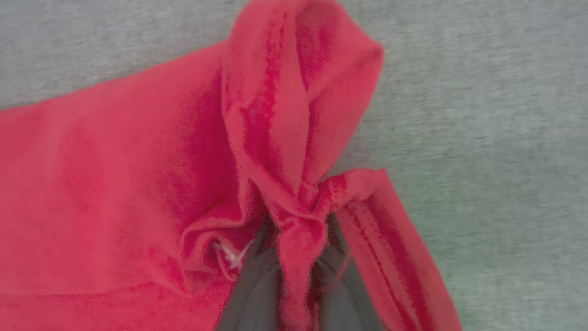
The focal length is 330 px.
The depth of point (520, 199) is 138 mm.
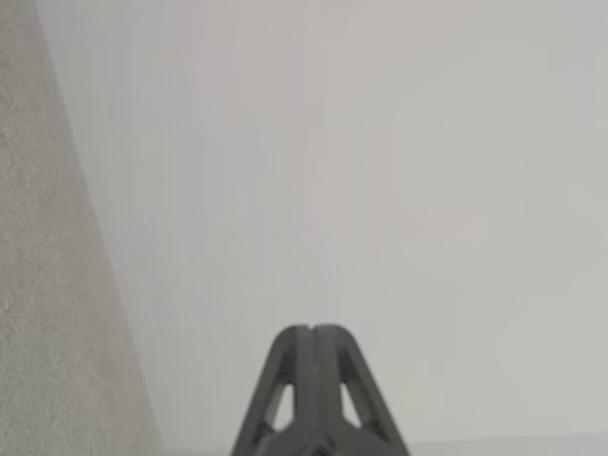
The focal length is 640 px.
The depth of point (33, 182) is 323 mm.
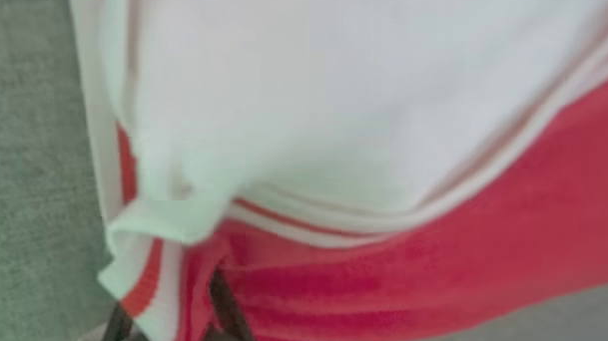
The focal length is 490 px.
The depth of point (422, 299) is 111 mm.
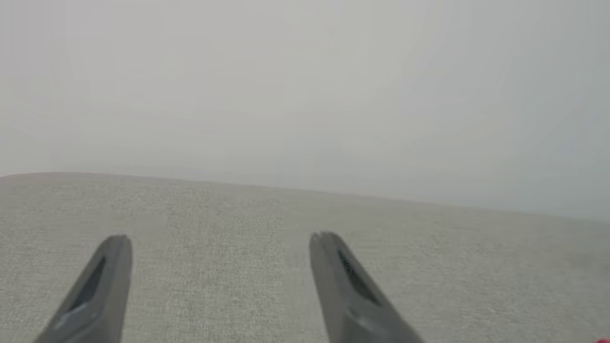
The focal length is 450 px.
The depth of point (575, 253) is 420 mm.
